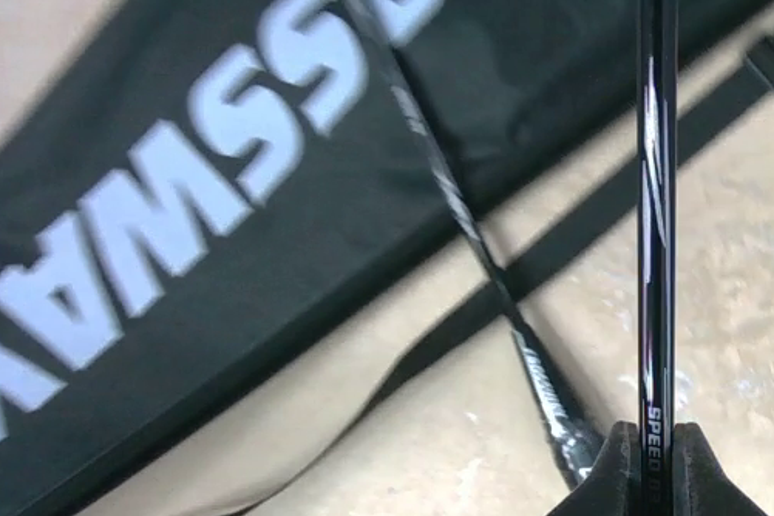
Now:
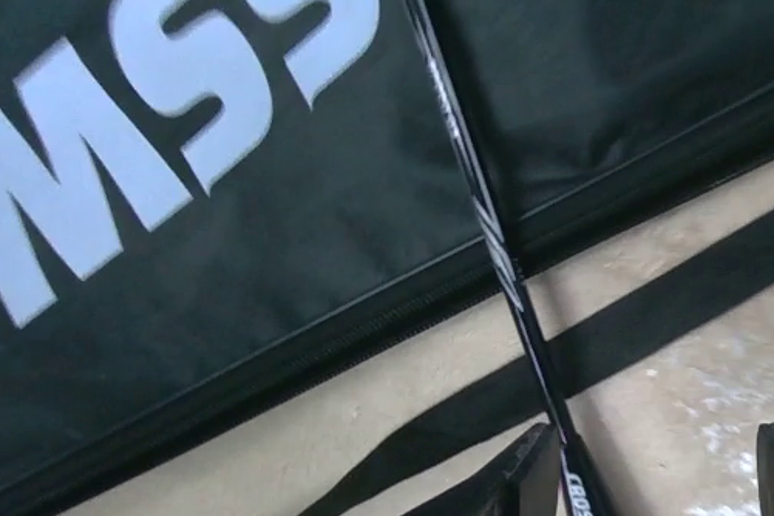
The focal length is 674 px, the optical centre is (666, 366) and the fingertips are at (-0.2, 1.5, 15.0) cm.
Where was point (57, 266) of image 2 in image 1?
[161, 270]
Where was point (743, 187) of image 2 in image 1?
[607, 139]
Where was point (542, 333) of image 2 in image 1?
[496, 264]
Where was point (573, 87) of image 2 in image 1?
[491, 93]
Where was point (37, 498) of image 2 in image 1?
[152, 439]
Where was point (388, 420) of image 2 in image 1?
[396, 350]
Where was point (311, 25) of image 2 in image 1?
[317, 83]
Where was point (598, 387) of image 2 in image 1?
[539, 294]
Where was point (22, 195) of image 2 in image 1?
[133, 226]
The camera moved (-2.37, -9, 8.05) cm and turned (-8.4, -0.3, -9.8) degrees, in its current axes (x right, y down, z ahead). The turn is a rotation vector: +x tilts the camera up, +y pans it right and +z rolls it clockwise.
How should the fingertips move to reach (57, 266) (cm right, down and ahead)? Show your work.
In image 1: (161, 270)
Lens distortion: small
Corrected for the turn = (161, 270) rotated by (8.4, 0.3, 9.8) degrees = (179, 78)
Parallax in y = 78 - 266 = -188 px
Pixels from centre = 78 - 366 = -288 px
Depth = (focal length · move down - pixels from centre · move ahead) / parallax = (674 · (-9) - (-288) · 8.05) / (-188) = (-6066 - (-2318.4)) / (-188) = -3747.6 / (-188) = 19.9 cm
Right of the camera ≈ -18.3 cm
Down from the camera ≈ -3.0 cm
From the fingertips = (right, down, depth) - fingertips = (-18.3, -3.0, 19.9) - (-0.2, 1.5, 15.0) = (-18.1, -4.5, 4.9) cm
Between the fingers? no
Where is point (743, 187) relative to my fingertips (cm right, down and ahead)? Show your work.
In image 1: (607, 139)
Lens distortion: small
Corrected for the turn = (607, 139) rotated by (8.4, 0.3, 9.8) degrees = (658, 16)
Parallax in y = 16 - 187 = -171 px
Pixels from centre = 16 - 366 = -350 px
Depth = (focal length · move down - pixels from centre · move ahead) / parallax = (674 · (-9) - (-350) · 8.05) / (-171) = (-6066 - (-2817.5)) / (-171) = -3248.5 / (-171) = 19.0 cm
Right of the camera = (x - centre x) · depth / focal length = (743 - 666) · 19.0 / 674 = 2.2 cm
Down from the camera = (y - centre y) · depth / focal length = (187 - 366) · 19.0 / 674 = -5.0 cm
From the fingertips = (right, down, depth) - fingertips = (2.2, -5.0, 19.0) - (-0.2, 1.5, 15.0) = (2.4, -6.5, 4.0) cm
Between the fingers? no
